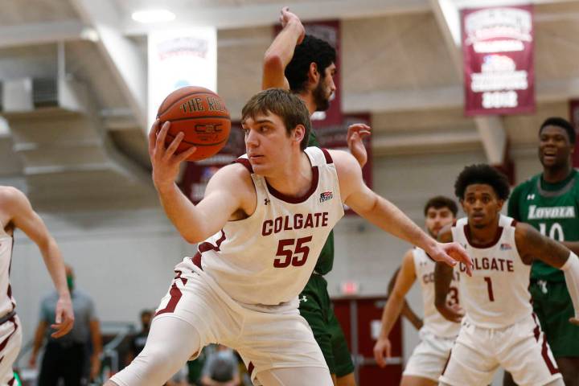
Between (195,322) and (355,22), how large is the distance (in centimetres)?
1087

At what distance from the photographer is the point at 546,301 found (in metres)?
6.68

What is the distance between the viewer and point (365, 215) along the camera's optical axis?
472 centimetres

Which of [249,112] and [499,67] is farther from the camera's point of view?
[499,67]

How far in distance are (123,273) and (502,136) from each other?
8127mm

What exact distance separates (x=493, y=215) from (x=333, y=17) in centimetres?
767

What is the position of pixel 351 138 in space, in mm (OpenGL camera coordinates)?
(331, 292, -5043)

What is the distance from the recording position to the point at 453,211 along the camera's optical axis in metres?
8.01

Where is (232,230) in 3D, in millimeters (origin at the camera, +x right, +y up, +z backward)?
(-257, -170, -4262)

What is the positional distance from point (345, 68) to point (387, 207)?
1134 centimetres

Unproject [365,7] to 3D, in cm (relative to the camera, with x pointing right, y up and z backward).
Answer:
(107, 260, -1318)

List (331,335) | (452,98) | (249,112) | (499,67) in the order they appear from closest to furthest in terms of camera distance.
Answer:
1. (249,112)
2. (331,335)
3. (499,67)
4. (452,98)

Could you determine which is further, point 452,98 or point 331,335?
point 452,98

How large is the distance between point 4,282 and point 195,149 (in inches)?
92.4

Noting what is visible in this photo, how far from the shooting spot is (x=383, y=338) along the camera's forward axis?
23.7 feet

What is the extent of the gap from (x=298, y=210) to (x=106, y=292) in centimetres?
1566

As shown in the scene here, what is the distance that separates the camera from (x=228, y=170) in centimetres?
413

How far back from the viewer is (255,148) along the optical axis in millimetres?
4105

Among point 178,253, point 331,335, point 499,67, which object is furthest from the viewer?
point 178,253

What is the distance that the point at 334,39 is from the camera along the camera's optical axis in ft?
42.8

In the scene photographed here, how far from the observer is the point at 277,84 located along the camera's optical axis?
493cm

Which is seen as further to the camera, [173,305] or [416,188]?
[416,188]

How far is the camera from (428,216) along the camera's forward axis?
318 inches
